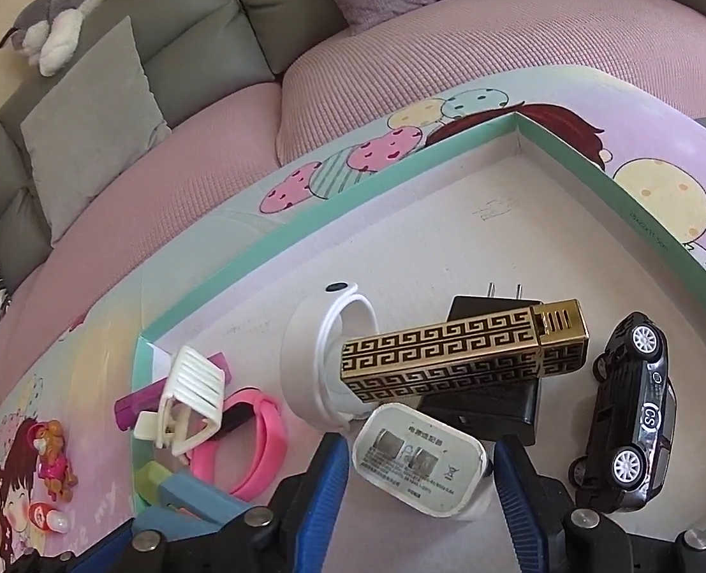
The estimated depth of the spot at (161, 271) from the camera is 0.353 m.
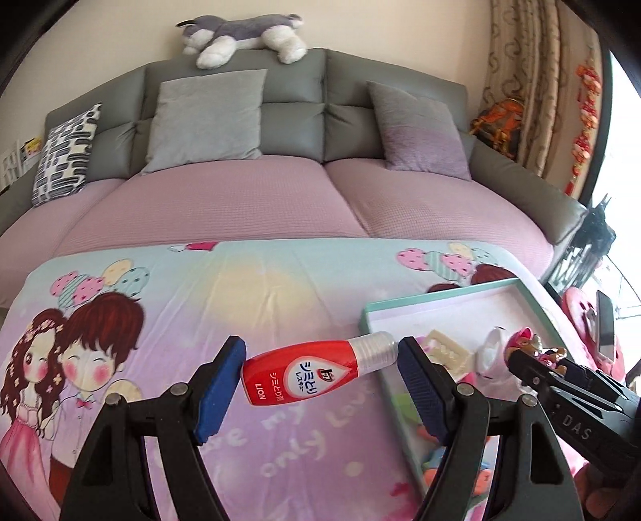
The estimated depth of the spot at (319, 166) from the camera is 0.803 m.
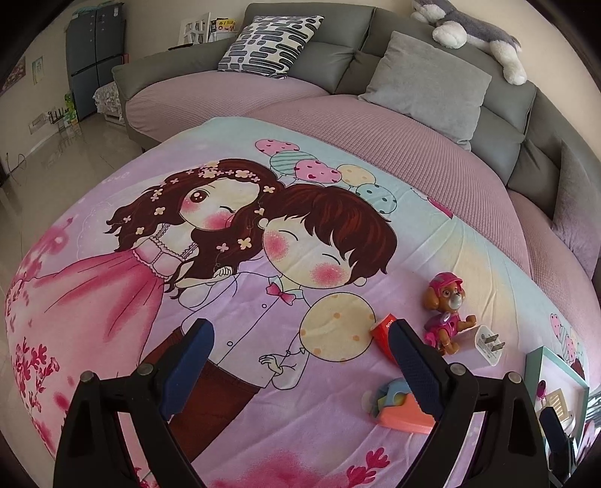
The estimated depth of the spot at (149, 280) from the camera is 0.178 m.
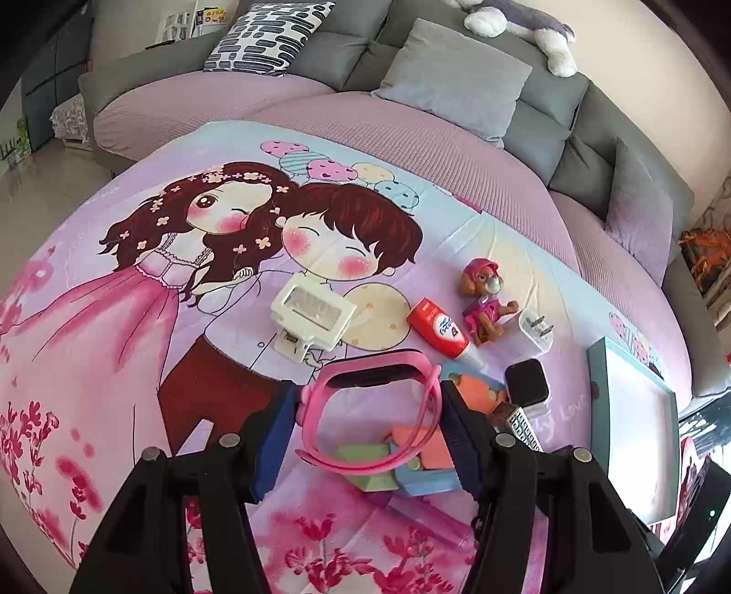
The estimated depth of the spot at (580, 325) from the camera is 0.293 m.
